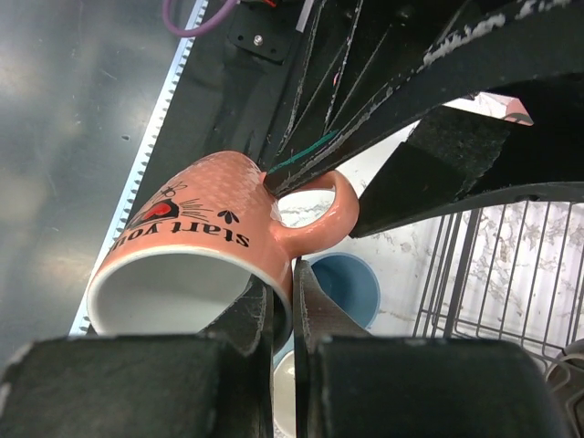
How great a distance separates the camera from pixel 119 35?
39.4cm

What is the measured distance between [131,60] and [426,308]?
1.472ft

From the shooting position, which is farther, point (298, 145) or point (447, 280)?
point (447, 280)

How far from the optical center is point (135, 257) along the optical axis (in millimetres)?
102

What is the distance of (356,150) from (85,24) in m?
0.41

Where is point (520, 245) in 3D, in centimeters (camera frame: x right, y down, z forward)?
(29.9, 3.4, 45.9)

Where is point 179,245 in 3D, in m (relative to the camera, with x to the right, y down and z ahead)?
(-0.031, 0.007, 0.101)

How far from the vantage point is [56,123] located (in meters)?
0.38

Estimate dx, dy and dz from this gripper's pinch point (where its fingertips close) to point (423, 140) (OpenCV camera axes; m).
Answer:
(0.064, -0.058, 0.017)

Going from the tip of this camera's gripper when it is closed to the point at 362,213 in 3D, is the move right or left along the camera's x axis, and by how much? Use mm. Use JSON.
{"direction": "right", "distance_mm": 39}

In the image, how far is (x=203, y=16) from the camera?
0.41 metres

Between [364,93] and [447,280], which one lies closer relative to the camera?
[364,93]

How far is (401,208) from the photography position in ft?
0.54

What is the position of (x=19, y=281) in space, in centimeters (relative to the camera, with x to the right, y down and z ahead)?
(-27.8, 6.3, 36.3)

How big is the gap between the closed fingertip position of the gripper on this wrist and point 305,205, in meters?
0.27

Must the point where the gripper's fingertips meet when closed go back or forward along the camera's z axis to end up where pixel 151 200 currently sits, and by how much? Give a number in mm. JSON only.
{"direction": "back", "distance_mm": 20}

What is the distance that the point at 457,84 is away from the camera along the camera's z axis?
0.09 m

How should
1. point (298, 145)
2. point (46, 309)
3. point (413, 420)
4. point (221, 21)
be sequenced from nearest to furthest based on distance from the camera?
point (413, 420) → point (298, 145) → point (46, 309) → point (221, 21)

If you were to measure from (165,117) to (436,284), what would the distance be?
37.5cm

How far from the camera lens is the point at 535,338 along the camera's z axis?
45.4 centimetres

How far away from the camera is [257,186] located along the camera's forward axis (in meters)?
0.14

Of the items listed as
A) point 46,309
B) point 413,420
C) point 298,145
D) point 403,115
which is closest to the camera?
point 413,420

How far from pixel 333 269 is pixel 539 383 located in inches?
14.12

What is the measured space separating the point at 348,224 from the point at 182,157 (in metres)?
0.32

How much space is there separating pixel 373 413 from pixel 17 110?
47.1 cm

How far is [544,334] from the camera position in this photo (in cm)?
45.6

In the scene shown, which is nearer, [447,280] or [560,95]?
[560,95]
